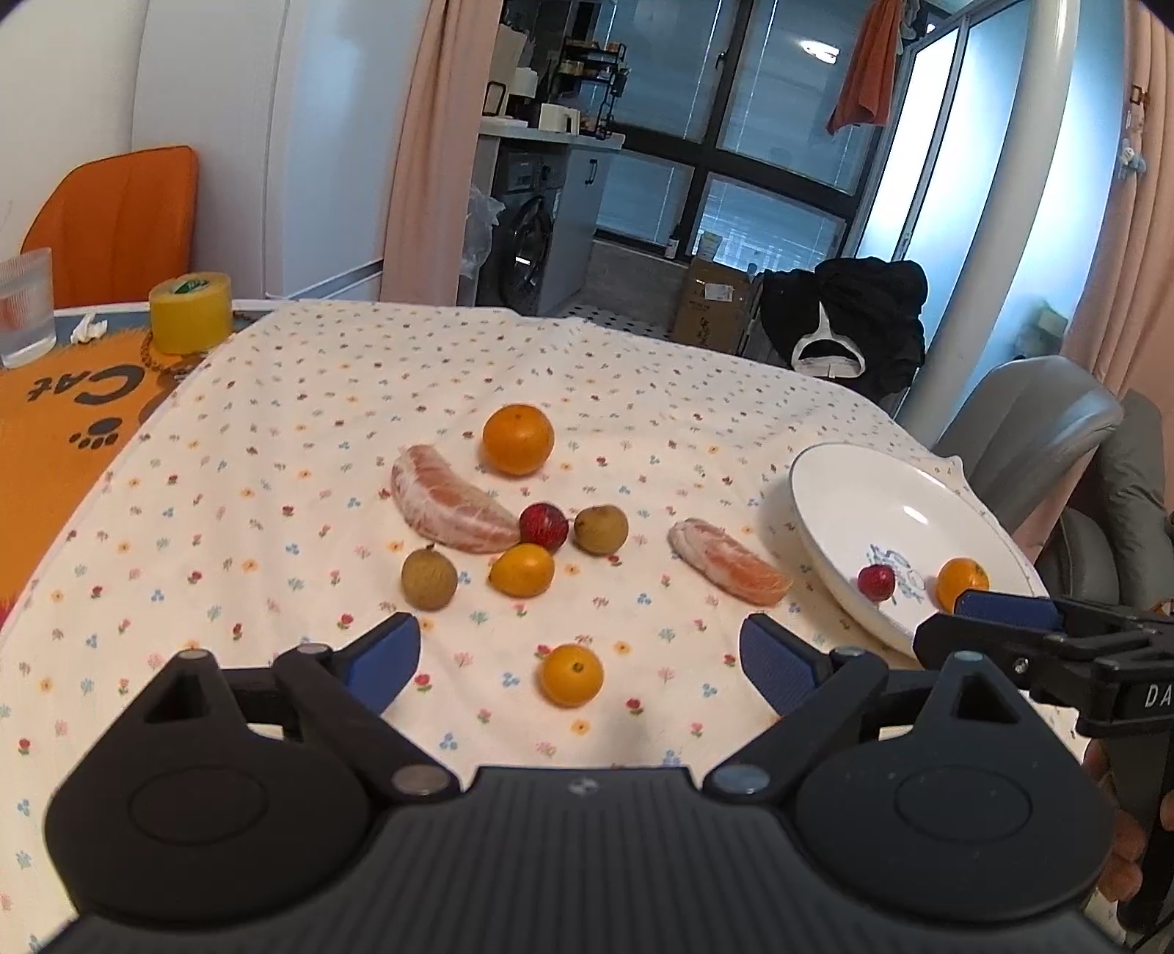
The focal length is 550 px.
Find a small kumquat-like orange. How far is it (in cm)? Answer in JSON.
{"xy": [522, 571], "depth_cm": 24.6}
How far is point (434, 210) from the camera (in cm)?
109.4
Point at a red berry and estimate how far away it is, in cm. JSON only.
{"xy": [544, 525], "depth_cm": 27.0}
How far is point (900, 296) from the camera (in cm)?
112.1
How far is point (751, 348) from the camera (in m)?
1.308
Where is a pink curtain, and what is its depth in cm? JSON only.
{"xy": [434, 147], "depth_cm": 99.9}
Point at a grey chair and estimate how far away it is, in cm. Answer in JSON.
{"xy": [1028, 434], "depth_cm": 89.1}
